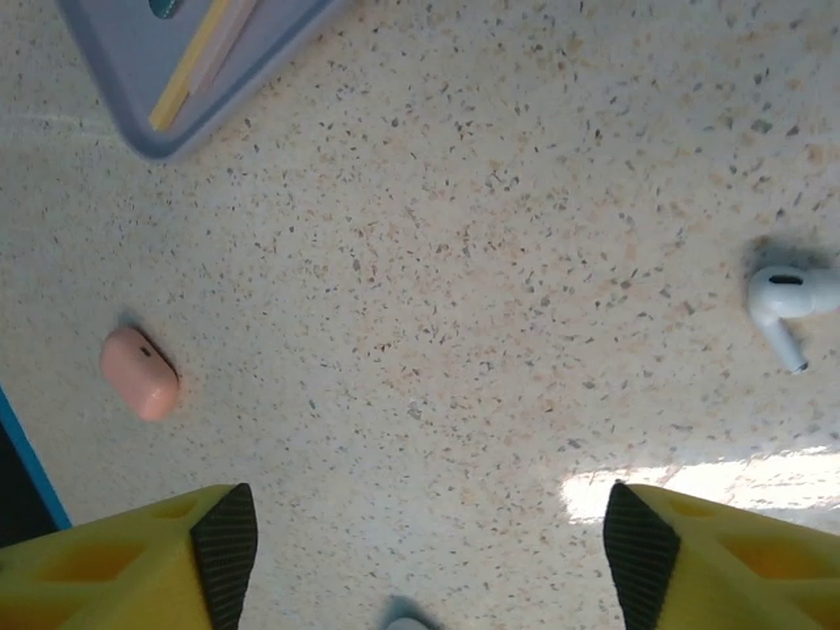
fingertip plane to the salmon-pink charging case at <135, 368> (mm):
202
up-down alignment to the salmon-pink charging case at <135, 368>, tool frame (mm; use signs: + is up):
-95
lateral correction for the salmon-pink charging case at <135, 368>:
left
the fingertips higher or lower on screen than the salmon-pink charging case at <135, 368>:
lower
